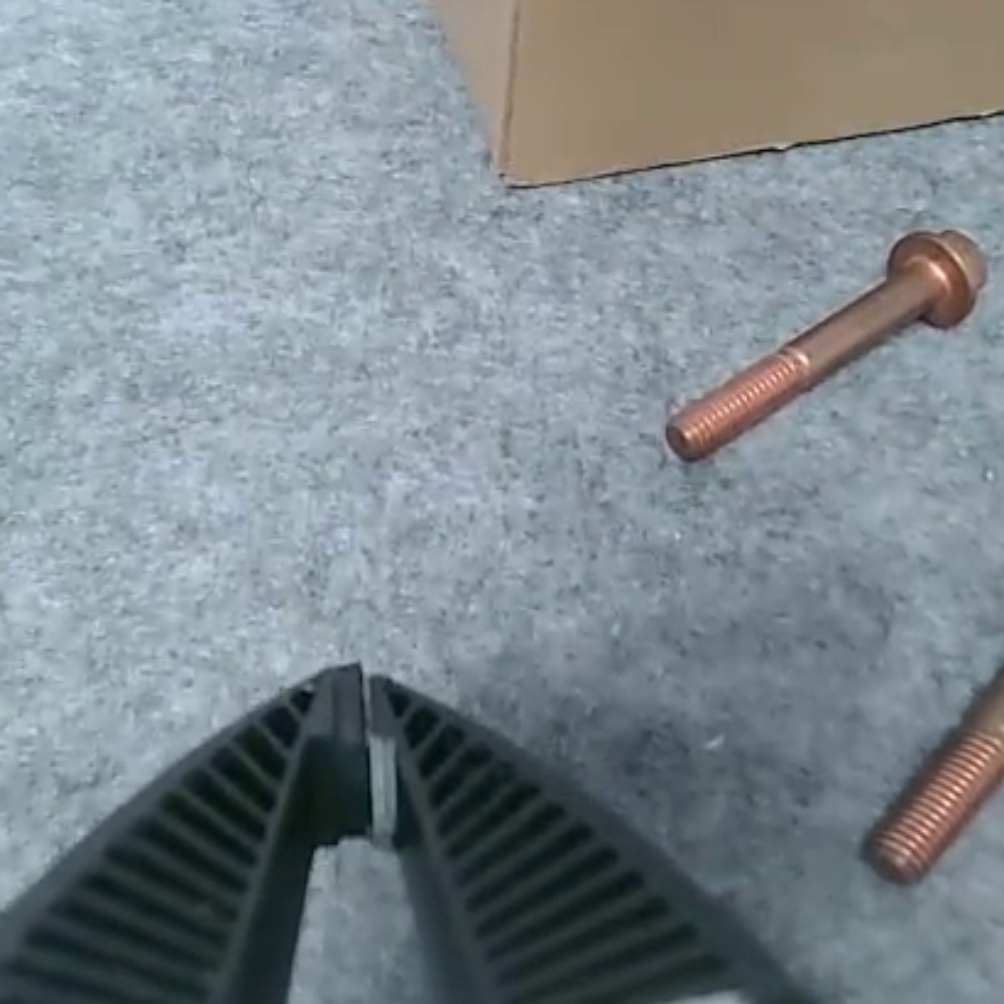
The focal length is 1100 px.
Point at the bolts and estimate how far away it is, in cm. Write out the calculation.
Pixel: (828, 348)
Endpoints: (694, 459), (975, 246)
Apparent size = √((975 - 694)² + (459 - 246)²) = 353 px
Physical size ≈ 7.3 cm
Depth = focal length × physical size / apparent size = 1100 × 7.3 / 353 = 22.7 cm
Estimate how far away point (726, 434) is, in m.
0.211
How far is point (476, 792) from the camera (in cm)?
10.7
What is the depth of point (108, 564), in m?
0.200
